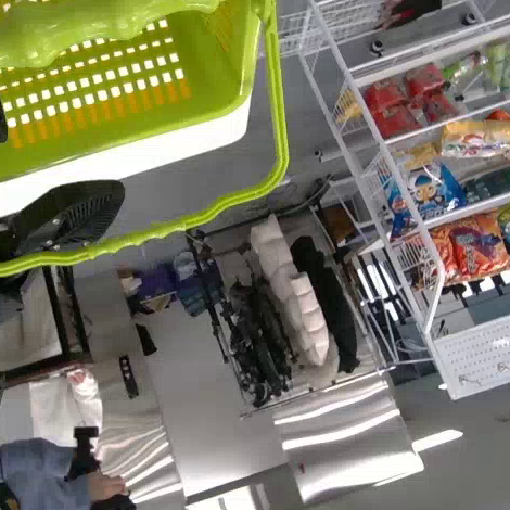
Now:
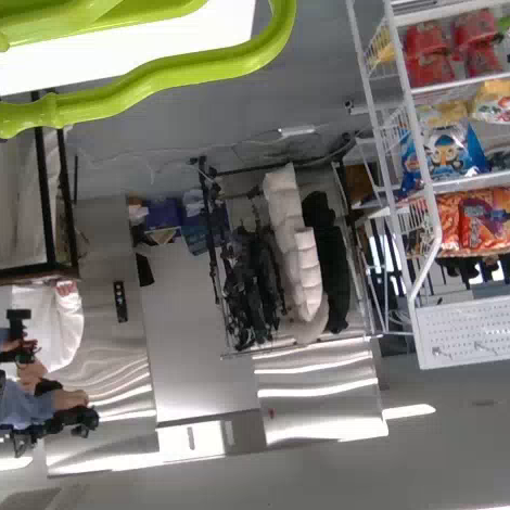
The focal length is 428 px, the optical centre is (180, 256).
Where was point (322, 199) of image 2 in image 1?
[309, 242]
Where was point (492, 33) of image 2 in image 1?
[440, 82]
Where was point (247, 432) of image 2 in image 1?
[281, 492]
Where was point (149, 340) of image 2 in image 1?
[163, 409]
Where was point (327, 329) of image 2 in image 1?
[340, 370]
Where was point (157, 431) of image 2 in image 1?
[188, 508]
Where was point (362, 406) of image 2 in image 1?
[391, 442]
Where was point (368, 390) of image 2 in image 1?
[393, 423]
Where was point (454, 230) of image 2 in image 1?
[451, 260]
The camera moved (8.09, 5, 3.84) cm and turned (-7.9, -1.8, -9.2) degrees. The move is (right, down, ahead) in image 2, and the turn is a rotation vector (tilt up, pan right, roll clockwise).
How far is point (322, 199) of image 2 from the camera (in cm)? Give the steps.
Match in image 1: (309, 242)
Lens distortion: small
With the camera's turn undone = (309, 242) rotated by (7.9, 1.8, 9.2) degrees = (331, 205)
Parallax in x = 331 - 322 = 9 px, too small to triangulate
Depth ≈ 333.2 cm
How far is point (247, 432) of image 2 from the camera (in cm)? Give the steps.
Match in image 1: (281, 492)
Lens distortion: small
With the camera's turn undone = (281, 492) rotated by (7.9, 1.8, 9.2) degrees = (256, 434)
Parallax in x = 256 - 247 = 9 px, too small to triangulate
Depth ≈ 363.5 cm
